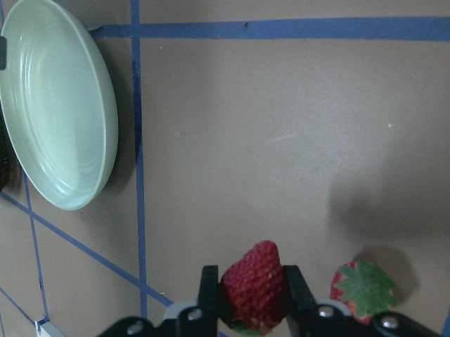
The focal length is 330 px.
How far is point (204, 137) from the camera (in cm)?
22.9
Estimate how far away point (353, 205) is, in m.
0.177
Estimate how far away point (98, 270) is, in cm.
37.1
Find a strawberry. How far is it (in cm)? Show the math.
Pixel: (254, 305)
Edge pixels: (220, 288), (285, 288)
Size in the image = 285 − 220 = 65 px
Actual size ≈ 2.7 cm
Distance from the camera = focal length × actual size / size in the image = 330 × 2.7 / 65 = 13.7 cm
